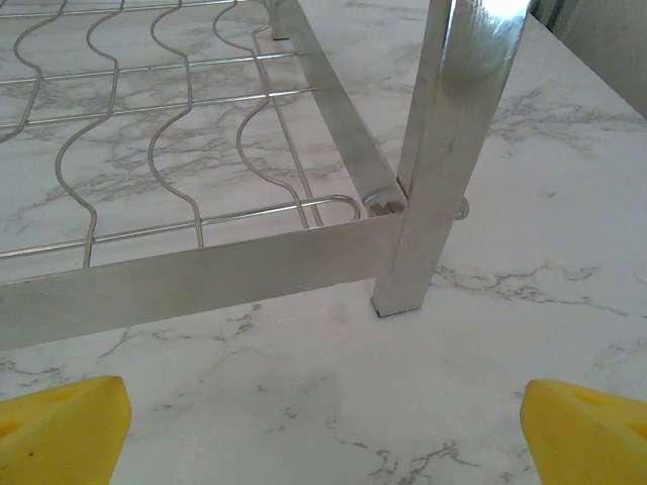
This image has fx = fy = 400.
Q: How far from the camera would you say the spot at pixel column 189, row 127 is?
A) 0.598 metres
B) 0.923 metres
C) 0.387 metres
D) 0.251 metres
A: D
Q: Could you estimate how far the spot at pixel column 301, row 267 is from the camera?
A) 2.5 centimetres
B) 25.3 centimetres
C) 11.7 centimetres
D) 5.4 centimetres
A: C
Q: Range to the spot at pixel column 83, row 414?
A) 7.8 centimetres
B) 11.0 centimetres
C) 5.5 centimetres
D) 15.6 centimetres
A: A
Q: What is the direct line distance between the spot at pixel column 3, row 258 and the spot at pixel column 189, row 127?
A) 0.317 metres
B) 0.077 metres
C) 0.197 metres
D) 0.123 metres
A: D
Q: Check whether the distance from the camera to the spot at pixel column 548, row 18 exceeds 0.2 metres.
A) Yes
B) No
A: A
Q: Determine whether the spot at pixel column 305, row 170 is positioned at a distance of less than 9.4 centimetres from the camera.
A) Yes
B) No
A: B
